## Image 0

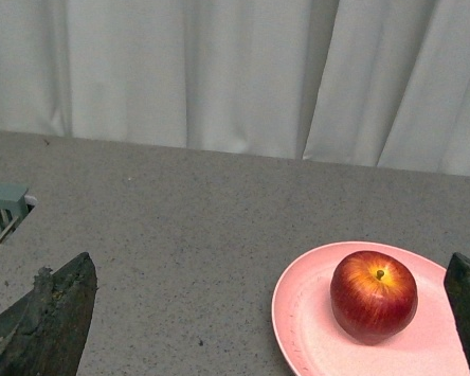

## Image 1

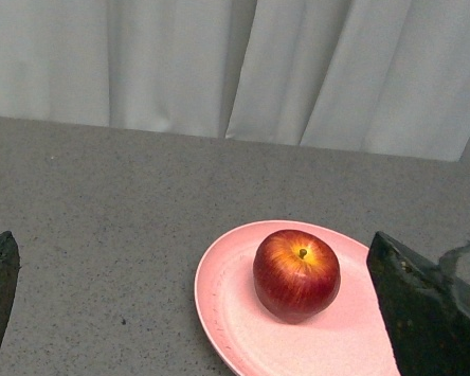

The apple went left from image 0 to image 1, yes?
Yes.
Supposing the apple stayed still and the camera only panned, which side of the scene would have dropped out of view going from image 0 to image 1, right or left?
Left.
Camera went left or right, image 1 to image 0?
Left.
